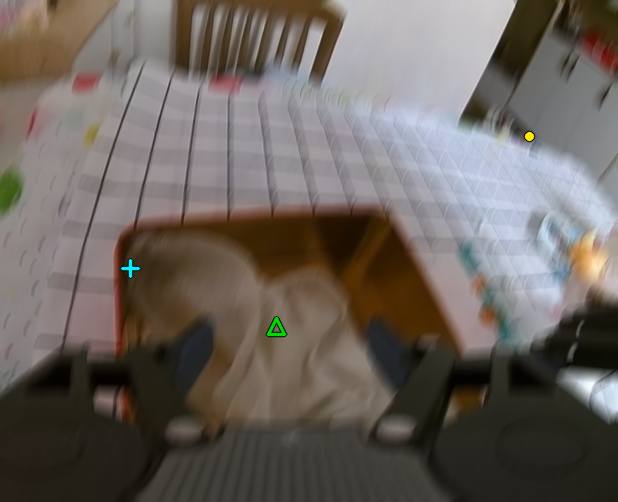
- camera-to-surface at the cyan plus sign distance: 20 cm.
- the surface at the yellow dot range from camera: 223 cm.
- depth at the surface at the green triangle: 18 cm.
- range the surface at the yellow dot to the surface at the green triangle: 278 cm.
